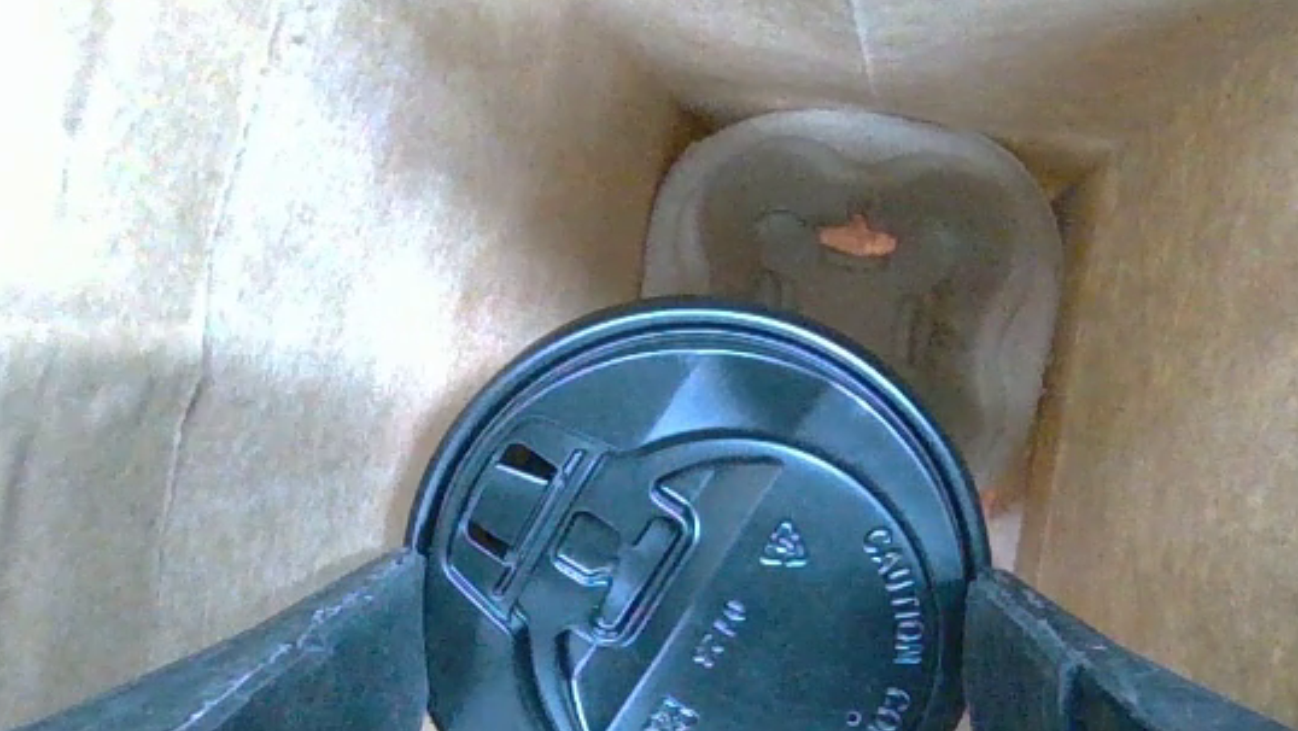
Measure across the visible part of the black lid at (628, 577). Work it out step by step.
Real size ≈ 7.5 cm
Endpoints: (408, 539), (960, 635)
Apparent size = √((960 − 408)² + (635 − 539)²) = 560 px
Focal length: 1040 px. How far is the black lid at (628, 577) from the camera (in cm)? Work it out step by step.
Depth = focal length × real size / apparent size = 1040 × 7.5 / 560 = 13.9 cm
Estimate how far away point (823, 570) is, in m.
0.136
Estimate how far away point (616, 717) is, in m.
0.139
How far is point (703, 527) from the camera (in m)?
0.136
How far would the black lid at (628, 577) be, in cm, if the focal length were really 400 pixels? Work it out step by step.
Depth = focal length × real size / apparent size = 400 × 7.5 / 560 = 5.4 cm
